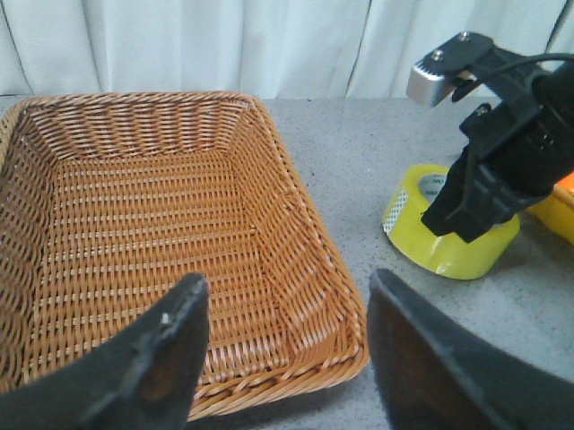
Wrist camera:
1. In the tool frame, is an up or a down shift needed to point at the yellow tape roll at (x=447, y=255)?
down
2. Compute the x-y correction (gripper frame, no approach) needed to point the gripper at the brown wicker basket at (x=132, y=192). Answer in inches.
5.5 in to the left; 2.7 in down
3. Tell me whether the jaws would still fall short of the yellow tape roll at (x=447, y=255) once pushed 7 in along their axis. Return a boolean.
true
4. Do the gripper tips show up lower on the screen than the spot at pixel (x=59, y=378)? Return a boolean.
false
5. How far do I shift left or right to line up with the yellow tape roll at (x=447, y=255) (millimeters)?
138 mm to the right
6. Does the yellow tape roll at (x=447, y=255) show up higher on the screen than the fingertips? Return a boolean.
true
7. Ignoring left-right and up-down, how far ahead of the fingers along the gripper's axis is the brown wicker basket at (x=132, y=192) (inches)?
about 11.4 in
